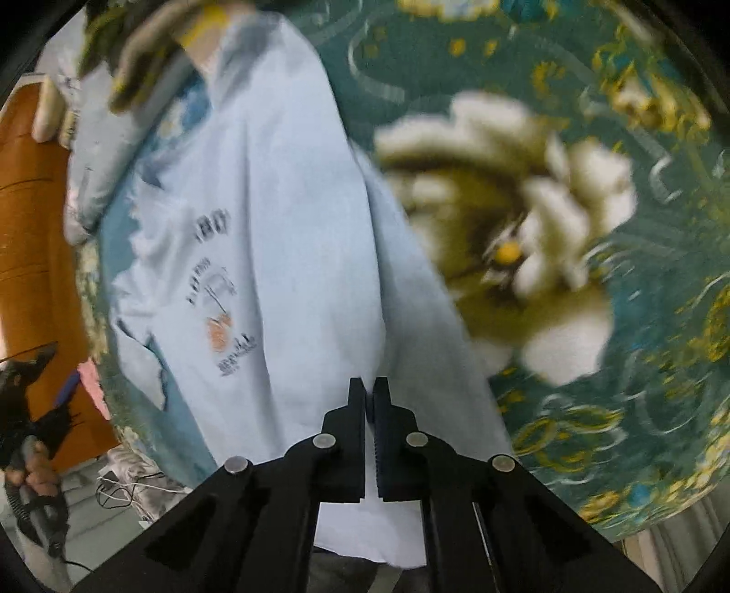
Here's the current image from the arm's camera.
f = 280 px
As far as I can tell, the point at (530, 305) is 5 in from the camera.
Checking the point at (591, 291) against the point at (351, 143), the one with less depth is the point at (591, 291).
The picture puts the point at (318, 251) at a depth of 6 in.
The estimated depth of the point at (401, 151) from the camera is 5 in.
